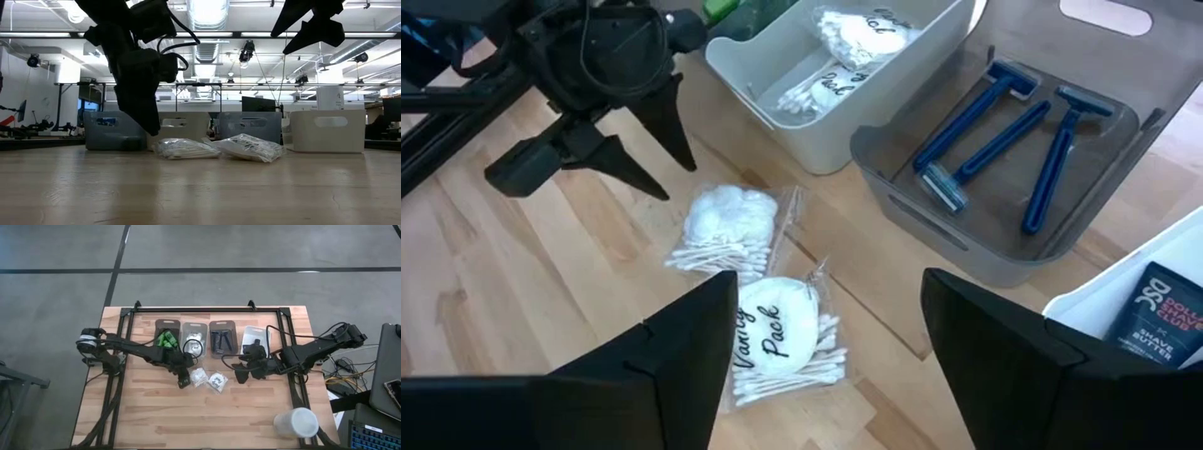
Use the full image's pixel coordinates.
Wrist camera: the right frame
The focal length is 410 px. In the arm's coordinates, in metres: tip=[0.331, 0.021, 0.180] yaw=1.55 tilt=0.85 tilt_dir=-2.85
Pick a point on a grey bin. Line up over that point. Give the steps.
Grey bin: pixel (993, 223)
Going straight down, the gripper lands at: (910, 365)
Offset right in the image ~ 0.069 m
Offset up in the image ~ 0.095 m
Image right, in the arm's axes = (cos(yaw), sin(yaw)) = (cos(1.55), sin(1.55)) = (0.021, 1.000)
Image up, in the arm's axes = (-sin(yaw), cos(yaw)) = (-1.000, 0.021)
Move = offset right * image right + offset up * image up = 0.069 * (0.021, 1.000) + 0.095 * (-1.000, 0.021) = (-0.094, 0.071) m
Target = tip + move = (0.331, 0.021) + (-0.094, 0.071) = (0.237, 0.092) m
Distance to move = sqrt((-0.094)**2 + 0.071**2) = 0.118 m
Lined up before the move (within 0.02 m)? 0.118 >= 0.02, so no
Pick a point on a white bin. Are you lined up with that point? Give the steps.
White bin: pixel (815, 139)
Going straight down, the gripper lands at: (910, 365)
Offset right in the image ~ -0.045 m
Offset up in the image ~ 0.151 m
Image right, in the arm's axes = (cos(yaw), sin(yaw)) = (cos(1.55), sin(1.55)) = (0.021, 1.000)
Image up, in the arm's axes = (-sin(yaw), cos(yaw)) = (-1.000, 0.021)
Move = offset right * image right + offset up * image up = -0.045 * (0.021, 1.000) + 0.151 * (-1.000, 0.021) = (-0.152, -0.042) m
Target = tip + move = (0.331, 0.021) + (-0.152, -0.042) = (0.179, -0.021) m
Distance to move = sqrt((-0.152)**2 + (-0.042)**2) = 0.158 m
Lined up (within 0.02 m)? 0.158 >= 0.02, so no
